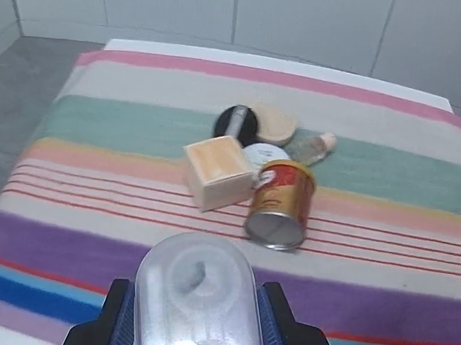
In the real world, how long is the can @ 276,220? No need to be exact. Say it as you would aloud. Eight centimetres
Compute the depth of the can @ 276,220 in camera coordinates. No need to be exact. Say it as you would aloud. Thirty-two centimetres
will need to grip the tan box @ 219,174, how wide is it
No need to be exact. Say it as you would aloud. Six centimetres
I need the width of the can @ 276,220. No need to be exact. Say it as you would aloud. Five centimetres
